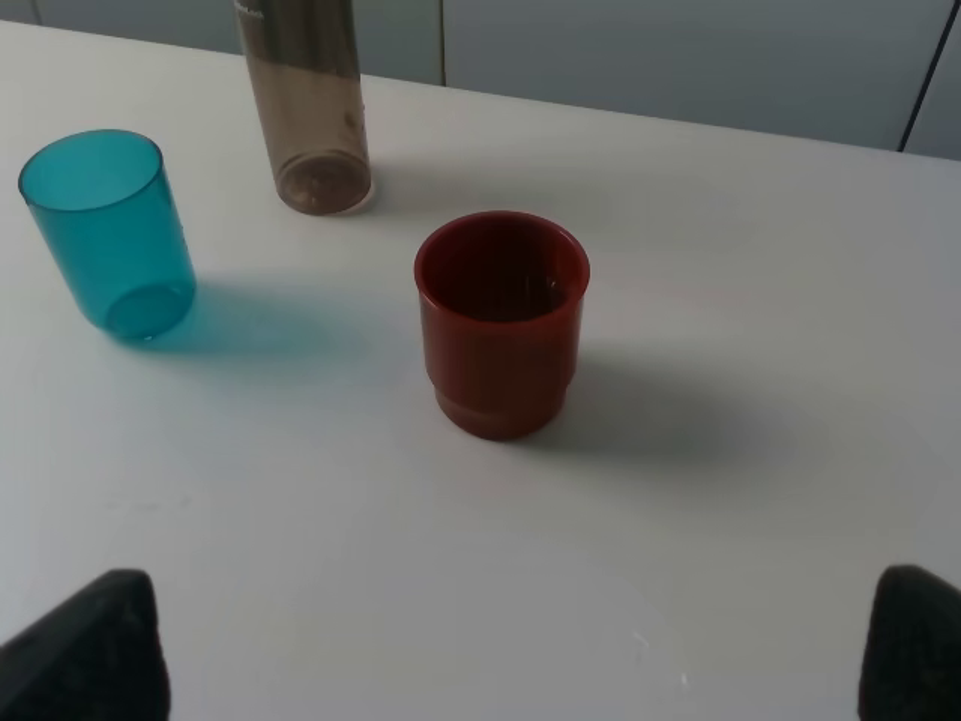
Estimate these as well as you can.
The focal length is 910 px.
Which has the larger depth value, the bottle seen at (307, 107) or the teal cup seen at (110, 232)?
the bottle
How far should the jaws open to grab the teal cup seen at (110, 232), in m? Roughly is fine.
roughly 0.06 metres
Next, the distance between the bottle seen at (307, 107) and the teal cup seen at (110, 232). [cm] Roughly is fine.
roughly 14 centimetres
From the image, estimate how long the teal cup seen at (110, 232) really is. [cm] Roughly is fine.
roughly 11 centimetres
